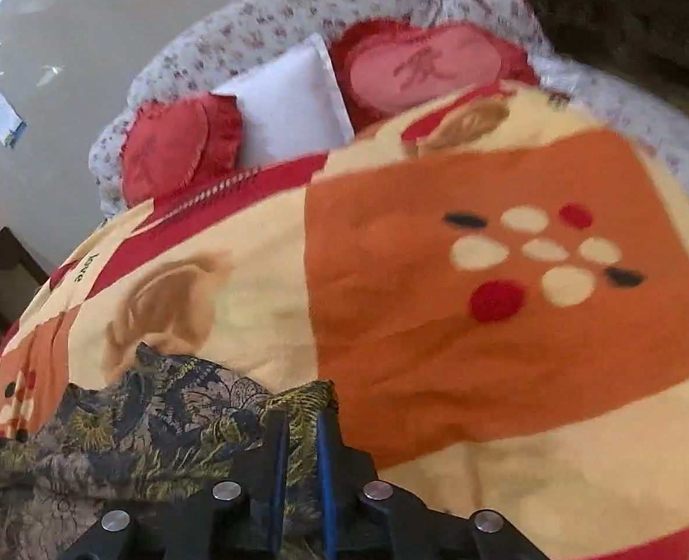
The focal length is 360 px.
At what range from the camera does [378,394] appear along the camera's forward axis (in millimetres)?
207

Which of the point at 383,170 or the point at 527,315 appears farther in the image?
the point at 383,170

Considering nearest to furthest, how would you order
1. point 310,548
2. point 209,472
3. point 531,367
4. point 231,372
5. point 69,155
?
point 310,548 < point 209,472 < point 531,367 < point 231,372 < point 69,155

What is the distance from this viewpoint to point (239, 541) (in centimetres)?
5.7

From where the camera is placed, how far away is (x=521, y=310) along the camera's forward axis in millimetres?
200

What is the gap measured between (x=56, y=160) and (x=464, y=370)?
168.2 centimetres

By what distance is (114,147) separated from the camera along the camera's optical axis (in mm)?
844

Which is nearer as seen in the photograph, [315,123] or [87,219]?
[315,123]

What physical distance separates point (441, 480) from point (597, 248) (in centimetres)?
19.6

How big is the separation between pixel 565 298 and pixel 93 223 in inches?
68.34

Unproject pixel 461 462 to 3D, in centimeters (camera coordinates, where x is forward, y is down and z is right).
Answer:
(17.6, 9.9, 6.9)

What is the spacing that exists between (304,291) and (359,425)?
0.10 m

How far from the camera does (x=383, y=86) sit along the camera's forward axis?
2.214ft

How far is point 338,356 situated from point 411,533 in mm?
168

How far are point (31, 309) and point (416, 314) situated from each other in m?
0.68

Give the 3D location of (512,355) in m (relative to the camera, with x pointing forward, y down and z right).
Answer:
(0.194, 0.041, 0.101)

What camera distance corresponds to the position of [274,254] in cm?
27.2

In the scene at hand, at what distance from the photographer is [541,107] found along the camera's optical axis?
324 mm

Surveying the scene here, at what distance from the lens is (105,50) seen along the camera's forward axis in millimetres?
884

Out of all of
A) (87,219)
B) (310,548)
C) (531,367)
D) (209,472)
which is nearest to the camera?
(310,548)

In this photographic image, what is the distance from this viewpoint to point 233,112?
65.7 cm

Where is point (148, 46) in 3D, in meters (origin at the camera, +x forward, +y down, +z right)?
(0.916, -0.844, -0.633)
